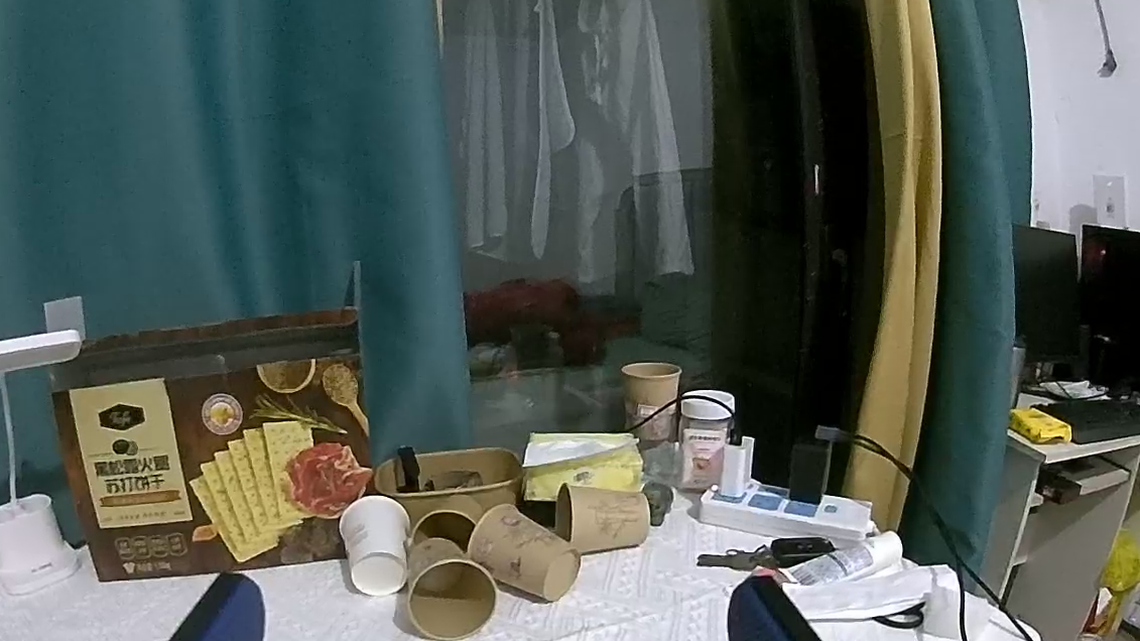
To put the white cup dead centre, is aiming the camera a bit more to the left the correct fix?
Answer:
yes
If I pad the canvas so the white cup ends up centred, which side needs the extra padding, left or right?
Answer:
left
